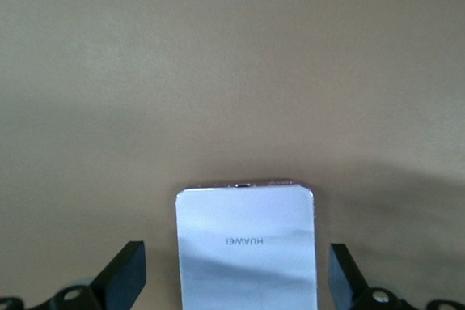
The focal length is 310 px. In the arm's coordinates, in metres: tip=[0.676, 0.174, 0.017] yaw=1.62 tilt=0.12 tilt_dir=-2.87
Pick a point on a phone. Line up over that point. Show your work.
Phone: at (247, 233)
Going straight down, the gripper lands at: (241, 245)
Gap right in the image ≈ 0.003 m
Gap up in the image ≈ 0.007 m
Image right, in the arm's axes = (cos(yaw), sin(yaw)) = (cos(1.62), sin(1.62)) = (-0.049, 0.999)
Image up, in the arm's axes = (-sin(yaw), cos(yaw)) = (-0.999, -0.049)
Move = gap right × image right + gap up × image up = 0.003 × (-0.049, 0.999) + 0.007 × (-0.999, -0.049) = (-0.007, 0.003) m
Goal = tip + move = (0.676, 0.174) + (-0.007, 0.003) = (0.669, 0.177) m
Length of the move = √((-0.007)² + 0.003²) = 0.008 m
Lined up before moving (within 0.02 m)? 0.008 < 0.02, so yes
